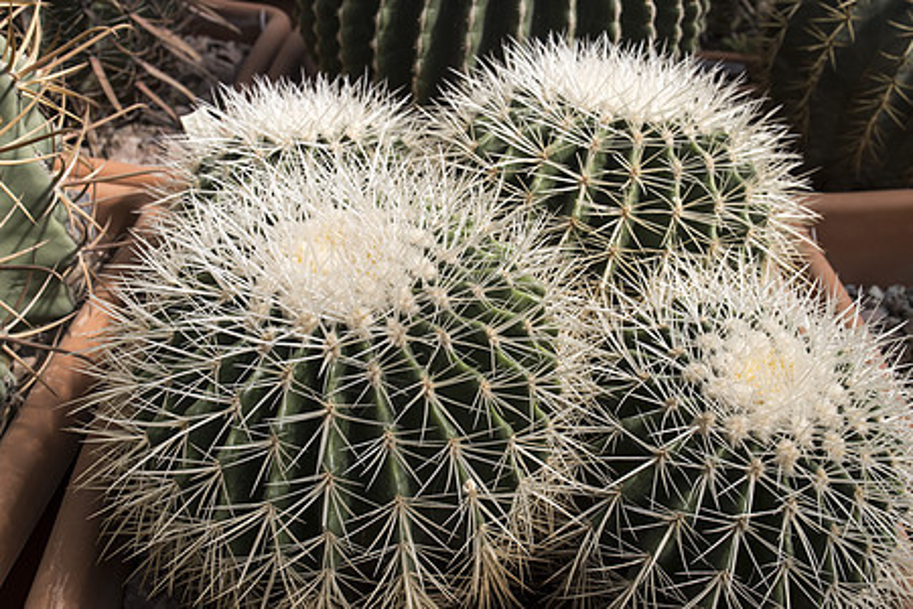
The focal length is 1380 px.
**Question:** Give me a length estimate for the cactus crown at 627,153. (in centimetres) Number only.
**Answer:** 24.0

